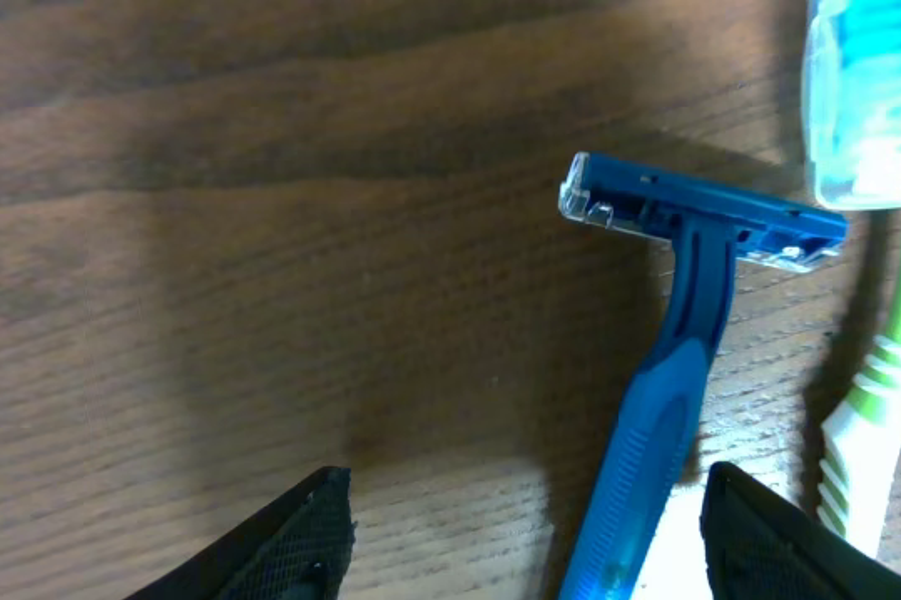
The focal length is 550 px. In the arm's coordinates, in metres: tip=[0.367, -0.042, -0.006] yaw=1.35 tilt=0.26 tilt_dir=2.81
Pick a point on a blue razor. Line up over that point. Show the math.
Blue razor: pixel (724, 224)
Spot straight below the gripper: (509, 477)
Offset right in the image ≈ 0.031 m
Offset up in the image ≈ 0.048 m
Image right, in the arm's axes = (cos(yaw), sin(yaw)) = (cos(1.35), sin(1.35)) = (0.219, 0.976)
Image up, in the arm's axes = (-sin(yaw), cos(yaw)) = (-0.976, 0.219)
Move = offset right × image right + offset up × image up = 0.031 × (0.219, 0.976) + 0.048 × (-0.976, 0.219) = (-0.040, 0.041) m
Goal = tip + move = (0.367, -0.042) + (-0.040, 0.041) = (0.327, -0.001) m
Length of the move = √((-0.040)² + 0.041²) = 0.057 m
Lined up to begin with (within 0.02 m)? 0.057 ≥ 0.02, so no
